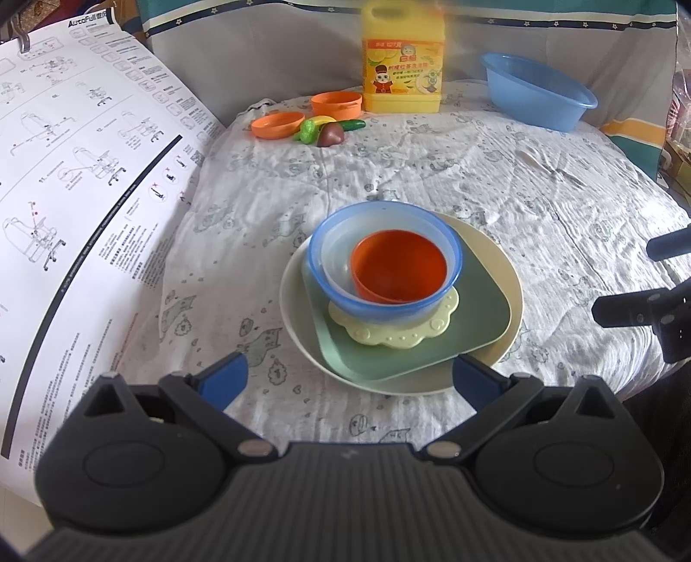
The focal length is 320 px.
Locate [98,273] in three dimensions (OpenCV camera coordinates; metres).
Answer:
(-0.267, -0.005, 0.268)

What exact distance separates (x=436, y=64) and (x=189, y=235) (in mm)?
494

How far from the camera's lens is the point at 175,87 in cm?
54.1

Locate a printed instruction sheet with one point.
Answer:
(65, 173)

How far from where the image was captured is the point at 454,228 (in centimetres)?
27.9

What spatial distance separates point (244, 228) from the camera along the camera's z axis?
331 millimetres

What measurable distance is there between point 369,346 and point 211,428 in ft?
0.511

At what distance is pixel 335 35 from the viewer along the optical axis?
540 millimetres

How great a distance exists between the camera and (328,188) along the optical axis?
1.214 feet

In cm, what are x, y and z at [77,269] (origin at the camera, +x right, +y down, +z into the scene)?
(-28.3, -0.9, 24.6)

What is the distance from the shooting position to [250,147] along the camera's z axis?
0.467 meters

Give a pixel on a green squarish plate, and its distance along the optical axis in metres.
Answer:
[480, 311], 0.220 metres

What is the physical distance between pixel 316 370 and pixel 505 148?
1.474 ft

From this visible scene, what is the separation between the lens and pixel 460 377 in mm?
121

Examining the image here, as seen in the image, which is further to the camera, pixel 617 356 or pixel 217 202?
pixel 217 202

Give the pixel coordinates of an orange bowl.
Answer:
(397, 264)

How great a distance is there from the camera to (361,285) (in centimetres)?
20.0

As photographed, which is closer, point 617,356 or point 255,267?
point 617,356

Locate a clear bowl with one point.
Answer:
(335,264)

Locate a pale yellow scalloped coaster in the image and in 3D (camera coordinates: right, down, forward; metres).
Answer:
[397, 335], at (0.033, 0.039, 0.212)

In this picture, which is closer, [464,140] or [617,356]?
[617,356]

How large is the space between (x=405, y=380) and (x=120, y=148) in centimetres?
47.0

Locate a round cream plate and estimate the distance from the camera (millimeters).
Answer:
(510, 277), 233 millimeters
